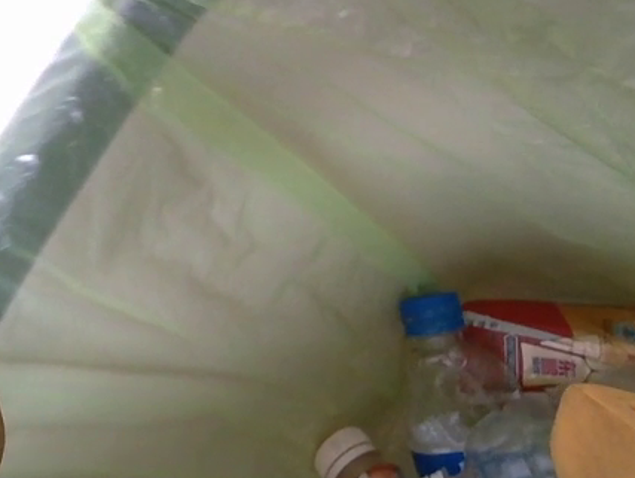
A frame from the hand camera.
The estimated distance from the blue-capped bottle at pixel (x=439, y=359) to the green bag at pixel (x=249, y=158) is 163 mm.
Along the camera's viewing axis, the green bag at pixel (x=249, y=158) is 186 mm out.
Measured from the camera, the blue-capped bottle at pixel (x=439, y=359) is 299 mm away.
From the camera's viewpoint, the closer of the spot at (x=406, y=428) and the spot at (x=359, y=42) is the spot at (x=359, y=42).
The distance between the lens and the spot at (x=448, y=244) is 276 mm.
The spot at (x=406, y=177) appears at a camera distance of 221 mm.
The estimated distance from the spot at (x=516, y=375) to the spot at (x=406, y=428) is 61 mm.
